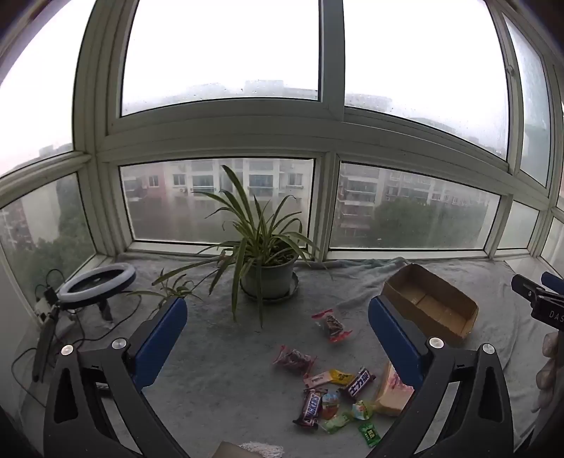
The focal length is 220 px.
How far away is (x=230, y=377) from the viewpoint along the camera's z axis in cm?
31.3

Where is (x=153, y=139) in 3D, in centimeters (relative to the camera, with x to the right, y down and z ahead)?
(-32.2, -24.7, 45.9)

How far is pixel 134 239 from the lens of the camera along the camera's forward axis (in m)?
0.670

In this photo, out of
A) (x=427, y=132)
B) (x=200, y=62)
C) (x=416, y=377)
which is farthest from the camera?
(x=427, y=132)

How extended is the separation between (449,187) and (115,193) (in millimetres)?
1129

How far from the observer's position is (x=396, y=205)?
0.608m

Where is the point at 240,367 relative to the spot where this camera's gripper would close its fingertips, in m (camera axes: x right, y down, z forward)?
(-0.067, 0.206, 0.202)

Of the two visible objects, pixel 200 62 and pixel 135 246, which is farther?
pixel 135 246

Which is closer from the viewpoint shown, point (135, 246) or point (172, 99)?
point (172, 99)

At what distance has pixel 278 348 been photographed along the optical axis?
1.237 feet

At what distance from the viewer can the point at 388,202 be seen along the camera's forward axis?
1.982ft

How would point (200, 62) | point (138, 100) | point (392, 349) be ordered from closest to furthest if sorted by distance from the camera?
point (392, 349) < point (200, 62) < point (138, 100)

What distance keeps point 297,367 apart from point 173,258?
49.7 cm

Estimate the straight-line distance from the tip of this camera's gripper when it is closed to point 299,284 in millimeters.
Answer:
438

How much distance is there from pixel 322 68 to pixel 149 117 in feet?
1.496

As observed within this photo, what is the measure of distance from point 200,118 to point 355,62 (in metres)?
0.438

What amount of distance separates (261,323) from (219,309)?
0.387 ft

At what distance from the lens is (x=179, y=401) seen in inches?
9.94

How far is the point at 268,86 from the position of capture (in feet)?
1.440

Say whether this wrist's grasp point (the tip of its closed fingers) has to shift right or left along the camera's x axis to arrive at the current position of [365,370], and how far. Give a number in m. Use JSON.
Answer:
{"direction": "right", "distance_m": 0.154}

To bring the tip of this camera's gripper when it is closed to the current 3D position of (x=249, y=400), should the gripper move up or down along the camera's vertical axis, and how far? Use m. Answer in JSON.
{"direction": "down", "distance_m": 0.236}

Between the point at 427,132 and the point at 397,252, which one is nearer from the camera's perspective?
the point at 427,132

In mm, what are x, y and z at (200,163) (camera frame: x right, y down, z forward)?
(-217, -197, 559)

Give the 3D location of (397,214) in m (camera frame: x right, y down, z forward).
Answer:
(0.386, -0.064, 0.621)

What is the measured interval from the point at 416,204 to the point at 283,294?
51.1cm

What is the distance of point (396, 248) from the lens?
2.221 feet

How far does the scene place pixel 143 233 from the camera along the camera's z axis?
66.7 cm
